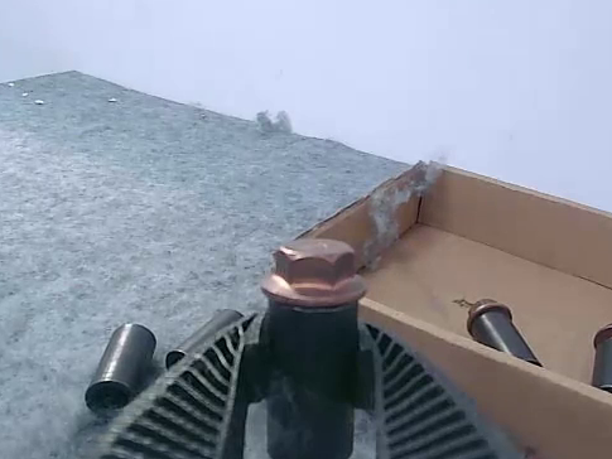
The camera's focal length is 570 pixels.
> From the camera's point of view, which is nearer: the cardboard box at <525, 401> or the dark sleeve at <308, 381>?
the dark sleeve
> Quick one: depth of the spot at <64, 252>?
approx. 326 mm
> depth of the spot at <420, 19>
approx. 429 mm
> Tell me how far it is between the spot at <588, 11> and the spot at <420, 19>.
approx. 118 mm
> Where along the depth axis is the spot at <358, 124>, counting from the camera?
approx. 492 mm
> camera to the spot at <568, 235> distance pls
approx. 326 mm
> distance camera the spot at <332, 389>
approx. 112 mm
